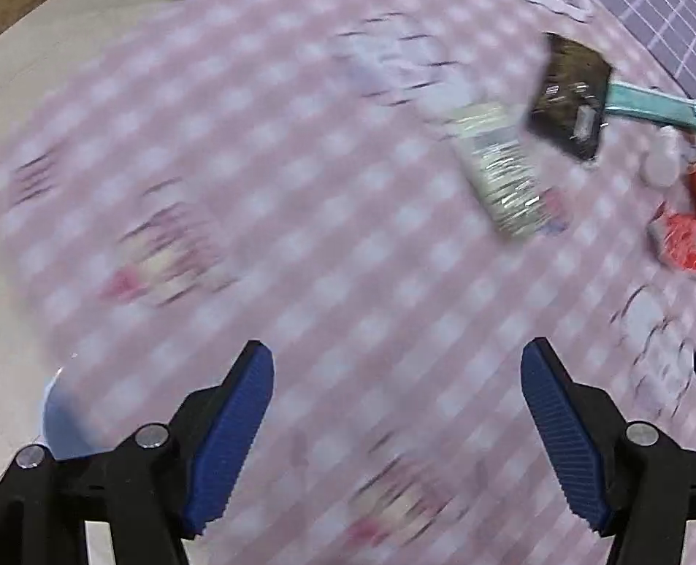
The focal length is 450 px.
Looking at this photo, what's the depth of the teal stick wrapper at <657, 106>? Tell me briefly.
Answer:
Around 9.7 in.
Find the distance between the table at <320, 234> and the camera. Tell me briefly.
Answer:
7.5 in from the camera.
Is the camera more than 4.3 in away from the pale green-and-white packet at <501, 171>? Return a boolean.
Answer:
True
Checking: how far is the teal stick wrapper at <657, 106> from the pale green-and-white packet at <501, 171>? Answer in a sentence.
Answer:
It comes to 6.2 in.
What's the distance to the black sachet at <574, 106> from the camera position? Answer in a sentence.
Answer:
It's 8.8 in away.
